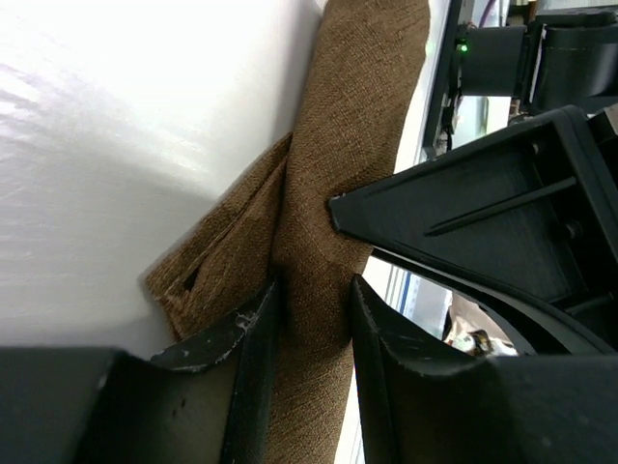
Operator: What's the range from the camera to the napkin at (357, 116)?
Robot: 0.139 m
Operator: Quick one: the spot at pixel (560, 62) or the spot at pixel (449, 82), which is farther out from the camera?
Robot: the spot at pixel (449, 82)
Operator: please estimate depth for the spot at pixel (381, 345)
Robot: 0.081 m
